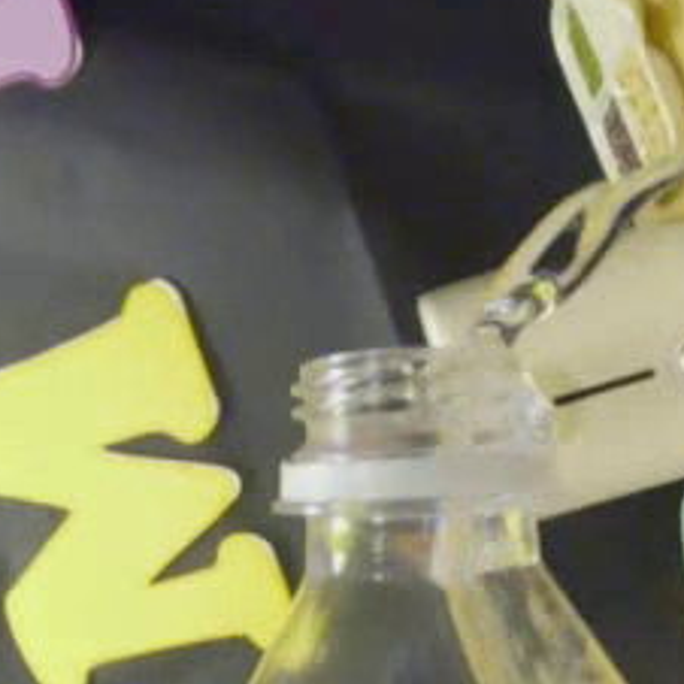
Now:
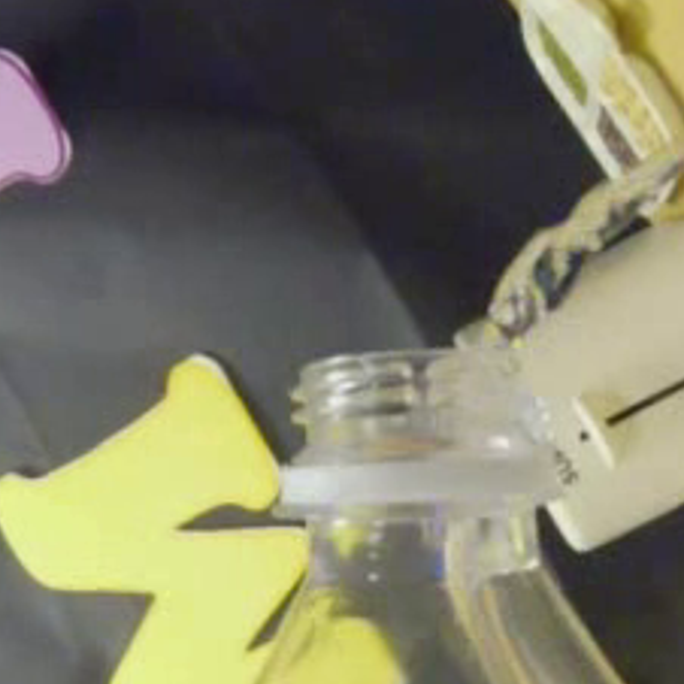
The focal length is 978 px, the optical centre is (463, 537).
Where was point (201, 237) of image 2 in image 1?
[186, 164]
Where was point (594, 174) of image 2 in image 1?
[591, 167]
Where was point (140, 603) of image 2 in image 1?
[54, 517]
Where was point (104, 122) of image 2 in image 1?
[118, 37]
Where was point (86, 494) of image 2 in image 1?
[21, 399]
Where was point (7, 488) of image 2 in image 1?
out of view
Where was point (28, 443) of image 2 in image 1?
out of view
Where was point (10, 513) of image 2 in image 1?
out of view
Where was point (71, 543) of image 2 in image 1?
out of view
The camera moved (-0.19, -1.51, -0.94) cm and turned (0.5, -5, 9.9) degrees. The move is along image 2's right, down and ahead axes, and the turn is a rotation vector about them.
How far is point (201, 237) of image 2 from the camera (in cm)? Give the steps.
Match in image 1: (186, 164)
Lens distortion: too large to triangulate
Depth ≈ 73.2 cm
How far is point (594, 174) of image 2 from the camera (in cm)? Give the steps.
Match in image 1: (591, 167)
Lens distortion: too large to triangulate
Depth ≈ 68.3 cm
